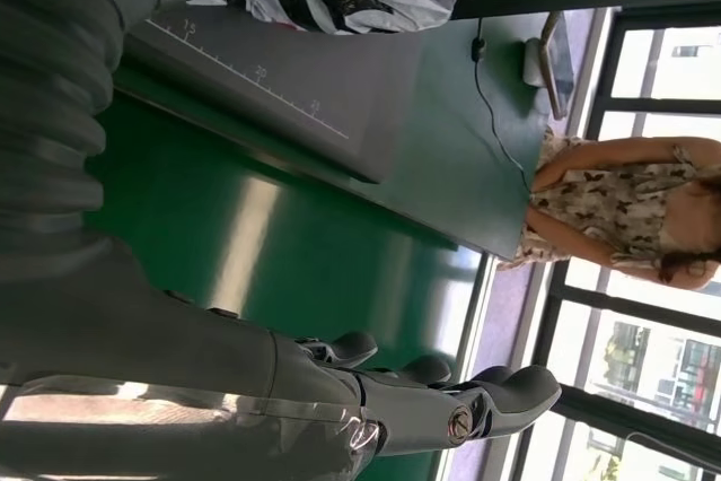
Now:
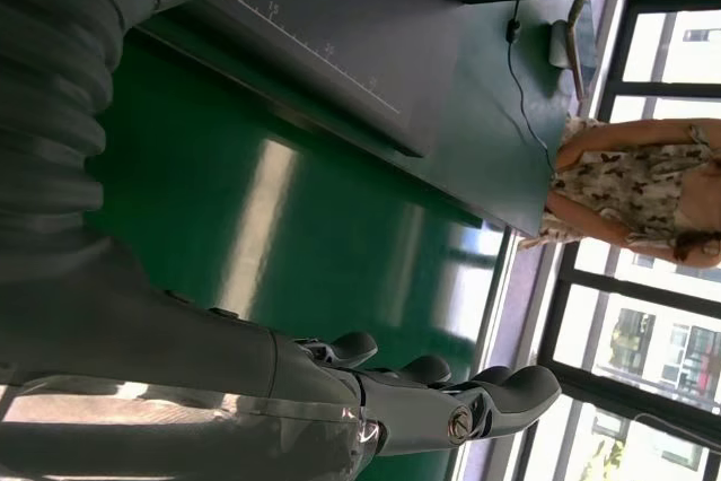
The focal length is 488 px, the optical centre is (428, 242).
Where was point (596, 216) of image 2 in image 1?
[580, 235]
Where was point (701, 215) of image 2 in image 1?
[686, 235]
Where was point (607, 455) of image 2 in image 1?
[604, 470]
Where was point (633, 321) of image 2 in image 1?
[628, 334]
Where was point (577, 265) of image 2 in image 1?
[567, 282]
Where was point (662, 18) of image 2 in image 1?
[651, 35]
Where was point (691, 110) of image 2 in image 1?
[680, 125]
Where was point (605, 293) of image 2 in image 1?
[596, 309]
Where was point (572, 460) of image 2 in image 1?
[566, 478]
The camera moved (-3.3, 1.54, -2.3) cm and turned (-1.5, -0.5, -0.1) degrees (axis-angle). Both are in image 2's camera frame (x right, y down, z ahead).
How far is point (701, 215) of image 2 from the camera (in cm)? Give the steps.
In image 1: (686, 235)
Lens distortion: small
Without the rotation = (686, 235) rotated by (1.5, 0.5, 0.1) degrees = (692, 223)
Shift in x = 692 − 701 = -9 px, too small to triangulate
Depth ≈ 108.2 cm
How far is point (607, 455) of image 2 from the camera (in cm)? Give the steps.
In image 1: (604, 470)
Lens distortion: small
Without the rotation = (604, 470) rotated by (1.5, 0.5, 0.1) degrees = (606, 456)
Shift in x = 606 − 607 = -1 px, too small to triangulate
Depth ≈ 272.1 cm
